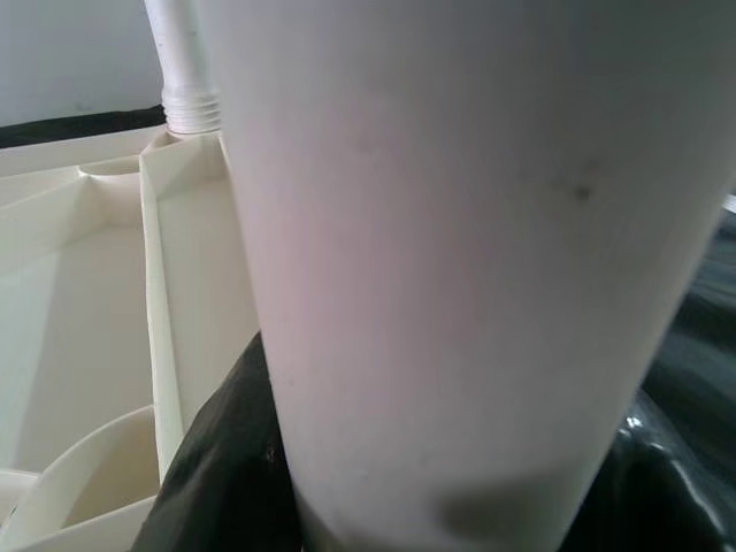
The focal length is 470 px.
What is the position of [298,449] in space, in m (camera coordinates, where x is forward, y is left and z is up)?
(0.058, 0.009, -0.022)

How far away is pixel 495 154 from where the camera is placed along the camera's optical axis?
0.05 metres

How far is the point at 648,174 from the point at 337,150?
0.105 ft

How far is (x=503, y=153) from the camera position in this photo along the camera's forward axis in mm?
46

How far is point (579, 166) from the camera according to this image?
4.6 cm

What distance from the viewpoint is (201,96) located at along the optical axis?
12.47 inches

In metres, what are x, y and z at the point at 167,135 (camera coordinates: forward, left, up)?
(0.320, 0.138, 0.093)

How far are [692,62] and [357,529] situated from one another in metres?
0.06

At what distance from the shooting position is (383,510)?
0.06 meters

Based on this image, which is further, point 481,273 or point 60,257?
point 60,257

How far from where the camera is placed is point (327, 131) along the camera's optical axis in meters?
0.05

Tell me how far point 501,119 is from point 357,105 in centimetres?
1.4

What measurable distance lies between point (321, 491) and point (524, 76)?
0.05m

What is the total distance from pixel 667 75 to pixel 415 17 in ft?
0.08

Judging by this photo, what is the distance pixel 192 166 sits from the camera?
1.057 ft

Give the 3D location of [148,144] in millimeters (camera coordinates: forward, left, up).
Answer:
(316, 149, 86)

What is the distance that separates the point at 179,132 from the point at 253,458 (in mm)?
309

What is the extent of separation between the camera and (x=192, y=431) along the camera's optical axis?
0.06 metres

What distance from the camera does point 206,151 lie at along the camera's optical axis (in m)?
0.32

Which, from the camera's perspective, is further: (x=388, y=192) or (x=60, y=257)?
(x=60, y=257)

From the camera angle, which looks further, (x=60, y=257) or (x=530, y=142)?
(x=60, y=257)
